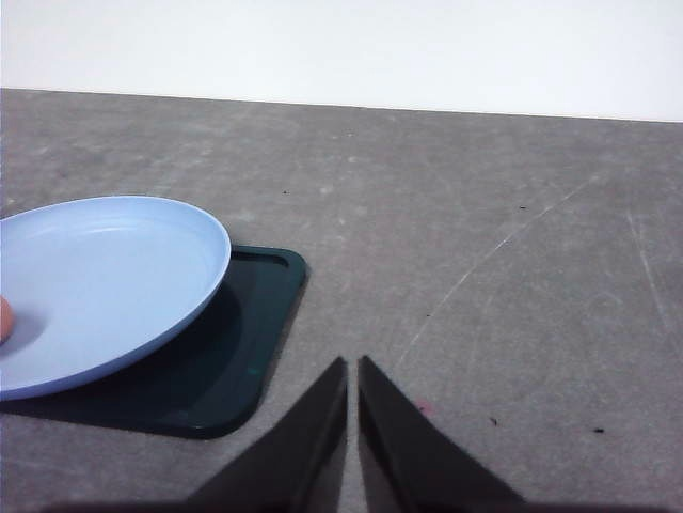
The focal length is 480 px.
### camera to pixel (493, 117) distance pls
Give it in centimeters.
68.4 cm or so.

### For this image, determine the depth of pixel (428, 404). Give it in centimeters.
It's 26.2 cm away.

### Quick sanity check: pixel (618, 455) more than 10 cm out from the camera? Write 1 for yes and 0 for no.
1

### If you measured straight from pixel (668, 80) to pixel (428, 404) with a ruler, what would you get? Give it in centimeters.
Looks like 62.1 cm.

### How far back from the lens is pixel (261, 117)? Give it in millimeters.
I'd estimate 663 mm.

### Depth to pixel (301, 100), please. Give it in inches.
About 28.2 in from the camera.

